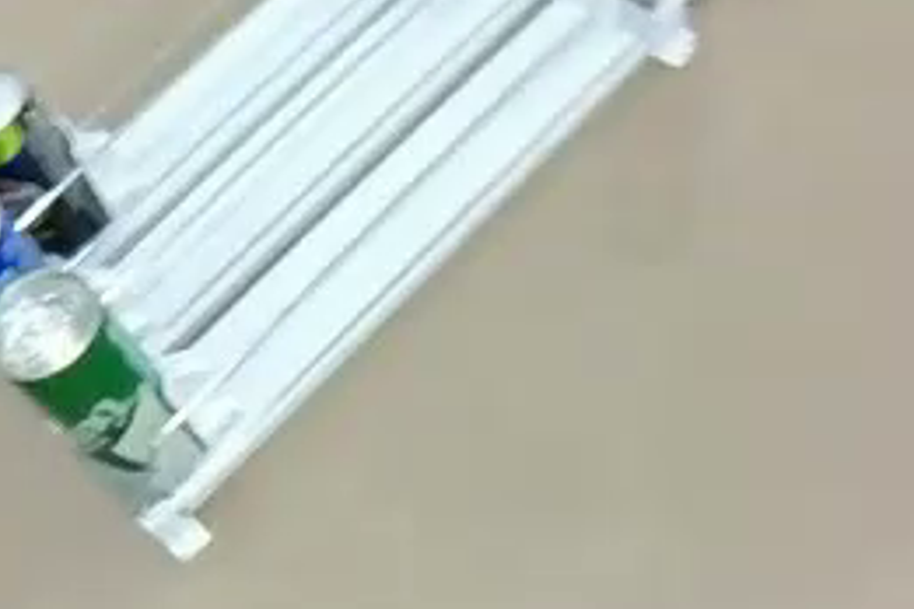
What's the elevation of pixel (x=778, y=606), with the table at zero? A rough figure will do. 0 cm
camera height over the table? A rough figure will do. 54 cm
